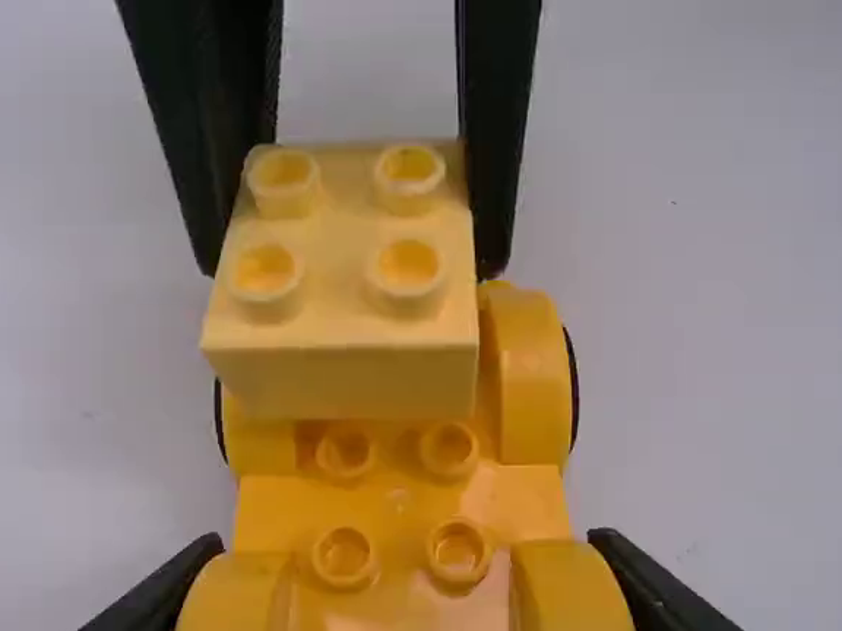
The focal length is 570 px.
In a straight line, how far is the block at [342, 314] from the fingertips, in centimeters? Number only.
4.8
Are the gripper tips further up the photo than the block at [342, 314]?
no
